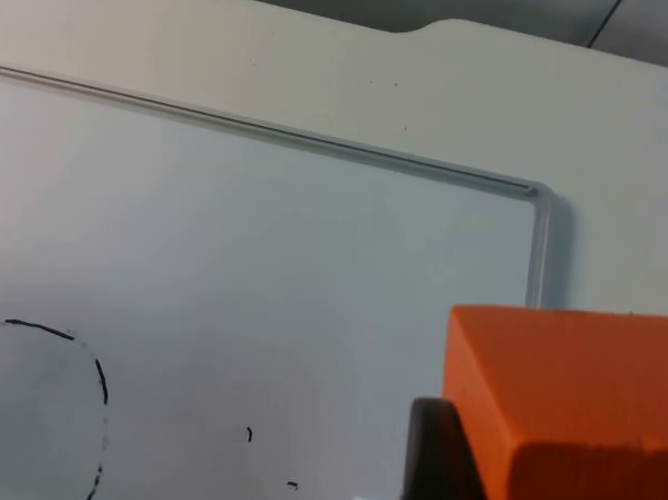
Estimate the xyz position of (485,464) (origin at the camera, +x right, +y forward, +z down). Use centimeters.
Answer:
(2.0, 8.7, 2.8)

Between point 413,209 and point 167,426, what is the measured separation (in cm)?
22.7

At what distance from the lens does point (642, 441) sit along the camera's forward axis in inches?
3.04

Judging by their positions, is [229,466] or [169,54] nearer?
[229,466]

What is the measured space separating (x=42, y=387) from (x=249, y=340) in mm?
132

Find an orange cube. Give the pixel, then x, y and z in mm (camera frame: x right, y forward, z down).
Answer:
(574,415), at (30, 82, 20)

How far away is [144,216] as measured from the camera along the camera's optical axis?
47.3 cm

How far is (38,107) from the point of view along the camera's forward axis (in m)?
0.498

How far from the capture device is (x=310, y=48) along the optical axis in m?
0.539

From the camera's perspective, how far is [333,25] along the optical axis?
21.67 inches

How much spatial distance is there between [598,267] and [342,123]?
21.9 cm

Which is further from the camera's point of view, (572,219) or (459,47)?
(459,47)

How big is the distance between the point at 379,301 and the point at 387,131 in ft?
0.455

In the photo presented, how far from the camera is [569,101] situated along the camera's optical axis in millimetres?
539

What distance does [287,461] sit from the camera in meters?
0.421

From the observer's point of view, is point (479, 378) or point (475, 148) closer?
point (479, 378)

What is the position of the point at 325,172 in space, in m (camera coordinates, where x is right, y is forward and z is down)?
(-0.006, 0.496, -0.058)

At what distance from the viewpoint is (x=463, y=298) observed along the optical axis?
468mm
